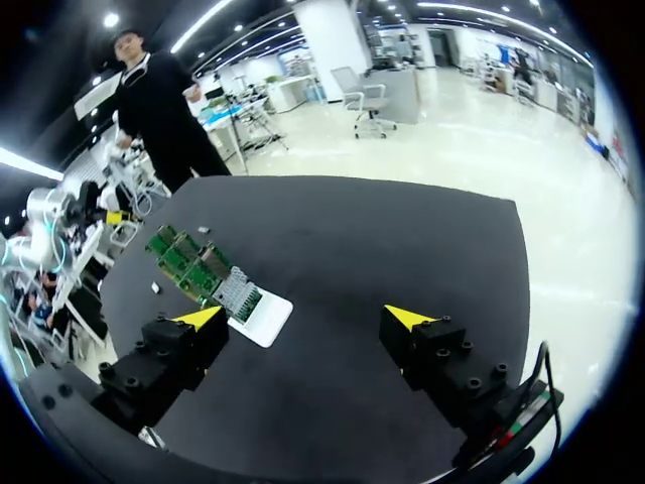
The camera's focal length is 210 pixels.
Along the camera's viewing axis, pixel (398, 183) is 0.410 meters out.
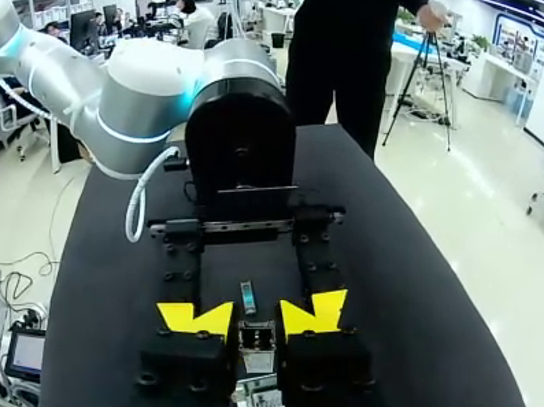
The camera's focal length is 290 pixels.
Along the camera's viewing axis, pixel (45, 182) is 1.849 meters out.
